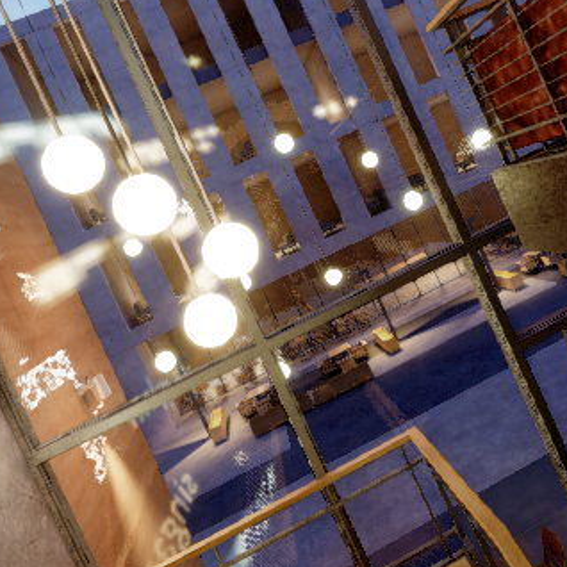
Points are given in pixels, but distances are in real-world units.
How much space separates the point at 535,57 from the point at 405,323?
2011 centimetres

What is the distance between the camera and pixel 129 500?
6.57 meters

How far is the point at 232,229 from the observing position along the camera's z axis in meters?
1.97

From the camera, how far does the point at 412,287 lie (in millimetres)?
26632

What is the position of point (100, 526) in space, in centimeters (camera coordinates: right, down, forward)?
(-161, 213, 566)

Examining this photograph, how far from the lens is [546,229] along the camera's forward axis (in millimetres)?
3523

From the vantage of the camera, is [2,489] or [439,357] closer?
[2,489]

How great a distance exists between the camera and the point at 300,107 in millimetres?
21409

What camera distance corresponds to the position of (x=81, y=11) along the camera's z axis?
2048cm

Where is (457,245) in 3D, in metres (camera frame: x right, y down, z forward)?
(1.56, -0.36, 4.97)

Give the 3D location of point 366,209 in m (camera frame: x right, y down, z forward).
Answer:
(3.30, -3.00, 21.97)

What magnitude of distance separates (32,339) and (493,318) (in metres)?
4.35

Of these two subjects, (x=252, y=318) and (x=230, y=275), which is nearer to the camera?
(x=230, y=275)

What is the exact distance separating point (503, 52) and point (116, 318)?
20076 millimetres

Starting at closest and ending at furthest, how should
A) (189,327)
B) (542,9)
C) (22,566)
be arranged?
(189,327)
(542,9)
(22,566)

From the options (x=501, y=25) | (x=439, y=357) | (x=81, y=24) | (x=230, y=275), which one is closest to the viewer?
(x=230, y=275)

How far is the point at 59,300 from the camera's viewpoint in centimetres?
697

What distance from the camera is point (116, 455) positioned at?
6744 mm

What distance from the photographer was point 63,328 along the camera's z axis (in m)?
6.72

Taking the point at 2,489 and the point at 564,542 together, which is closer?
the point at 2,489

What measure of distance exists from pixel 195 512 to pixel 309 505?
3.82 meters

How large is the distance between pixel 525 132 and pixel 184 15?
79.7 ft

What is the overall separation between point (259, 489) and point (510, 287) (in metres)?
11.2
